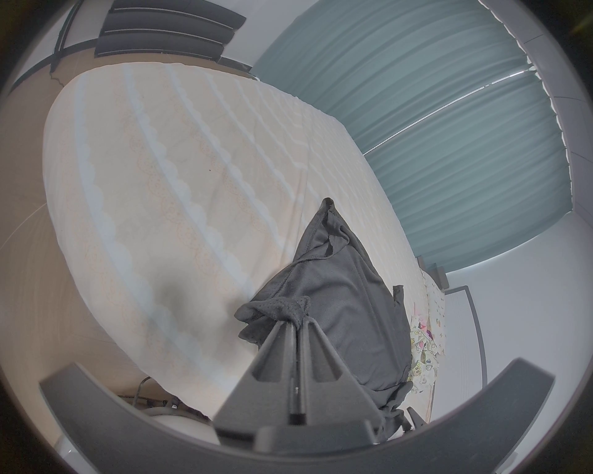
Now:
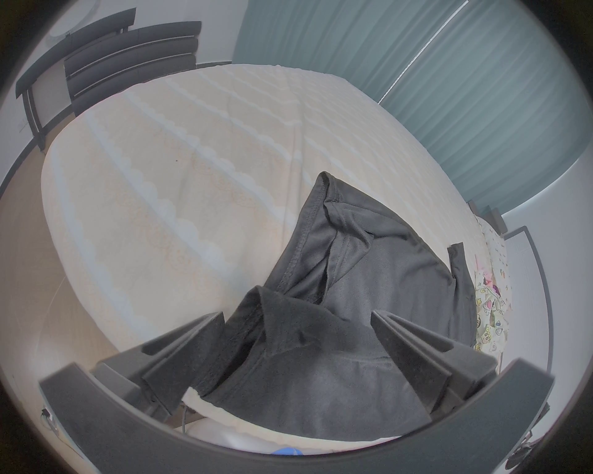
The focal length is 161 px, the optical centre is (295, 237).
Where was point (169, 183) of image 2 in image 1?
[202, 190]
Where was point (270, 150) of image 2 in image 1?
[281, 187]
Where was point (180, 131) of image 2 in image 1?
[214, 140]
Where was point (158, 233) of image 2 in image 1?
[189, 233]
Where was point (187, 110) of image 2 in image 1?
[221, 119]
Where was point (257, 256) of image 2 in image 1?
[263, 272]
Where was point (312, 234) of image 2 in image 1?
[300, 263]
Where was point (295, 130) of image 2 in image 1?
[300, 172]
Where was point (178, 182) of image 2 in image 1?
[210, 192]
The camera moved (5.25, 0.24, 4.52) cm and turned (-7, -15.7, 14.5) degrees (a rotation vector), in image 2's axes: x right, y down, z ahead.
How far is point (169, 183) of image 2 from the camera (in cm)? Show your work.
Match in image 1: (202, 190)
Lens distortion: too large to triangulate
Estimated depth ≈ 12.3 cm
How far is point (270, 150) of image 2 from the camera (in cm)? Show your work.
Match in image 1: (281, 187)
Lens distortion: too large to triangulate
Estimated depth ≈ 18.9 cm
